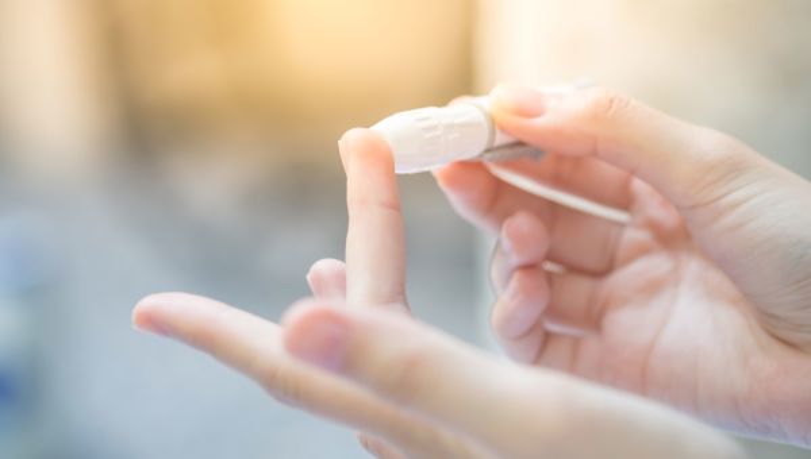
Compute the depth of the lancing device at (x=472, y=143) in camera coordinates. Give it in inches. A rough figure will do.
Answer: 13 inches.
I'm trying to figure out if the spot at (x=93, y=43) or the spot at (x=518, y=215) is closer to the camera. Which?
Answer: The spot at (x=518, y=215).
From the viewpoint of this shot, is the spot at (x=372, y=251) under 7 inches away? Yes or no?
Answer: No.
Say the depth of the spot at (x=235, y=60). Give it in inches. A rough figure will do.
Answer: 20 inches.
